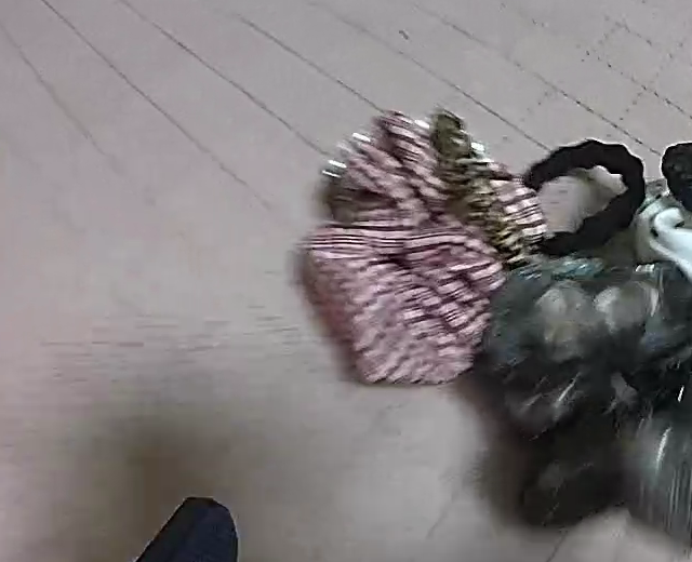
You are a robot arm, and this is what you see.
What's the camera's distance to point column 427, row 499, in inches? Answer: 7.7 in
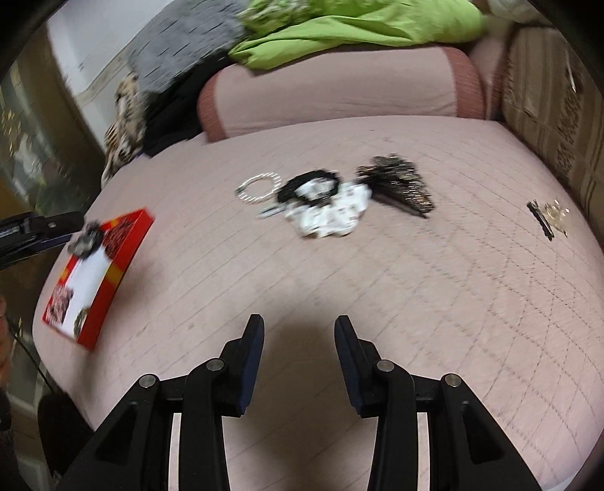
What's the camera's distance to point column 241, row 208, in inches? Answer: 12.3 in
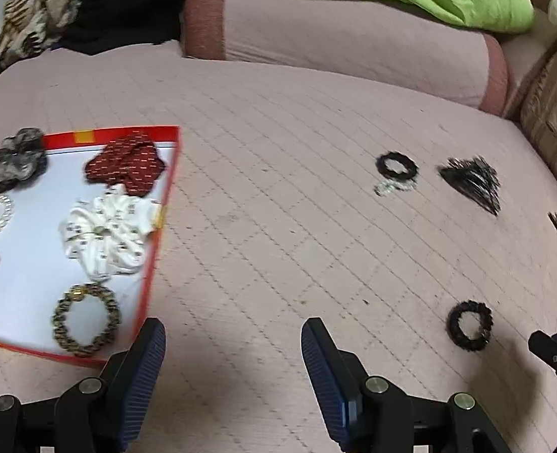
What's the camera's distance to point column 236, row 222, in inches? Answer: 11.4 in
